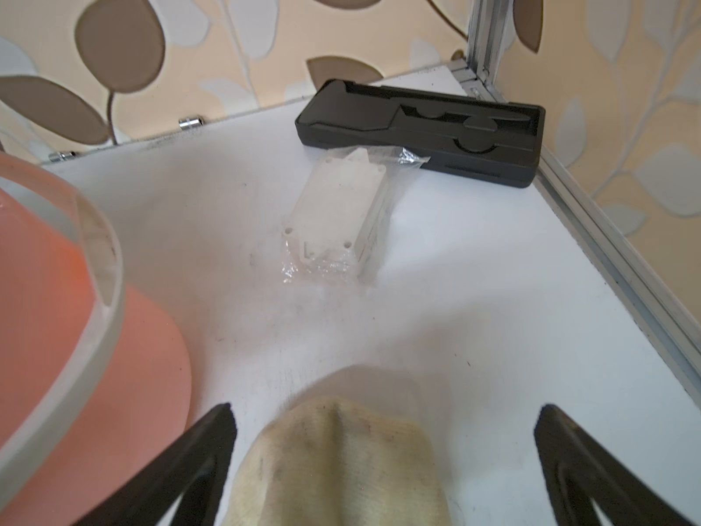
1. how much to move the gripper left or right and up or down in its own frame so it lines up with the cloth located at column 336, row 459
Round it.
Go 3cm left and 7cm down.
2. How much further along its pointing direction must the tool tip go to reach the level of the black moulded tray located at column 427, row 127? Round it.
26cm or so.
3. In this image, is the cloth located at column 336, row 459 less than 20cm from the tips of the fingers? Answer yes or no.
yes
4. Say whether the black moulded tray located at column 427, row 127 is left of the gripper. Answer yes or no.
no
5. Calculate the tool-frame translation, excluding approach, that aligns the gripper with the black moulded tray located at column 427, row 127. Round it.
Move 4cm right and 7cm up.
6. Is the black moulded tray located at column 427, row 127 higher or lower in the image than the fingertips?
The black moulded tray located at column 427, row 127 is higher in the image.
